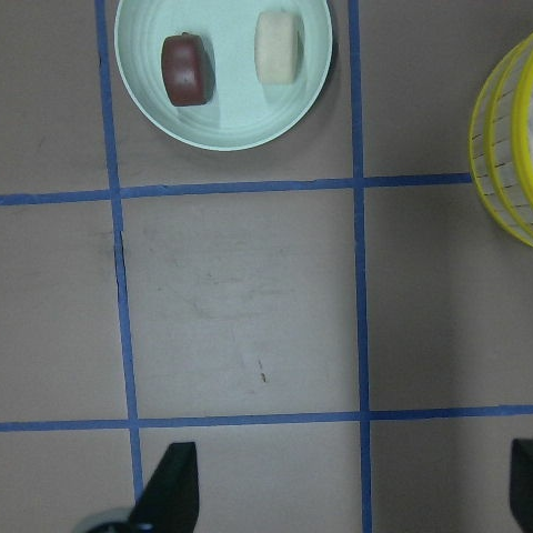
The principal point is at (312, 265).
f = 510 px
How is the brown bun positioned relative to the camera? Give its x, y, z in centimeters, where the axes are x right, y down, z forward.

-11.3, -17.6, 45.8

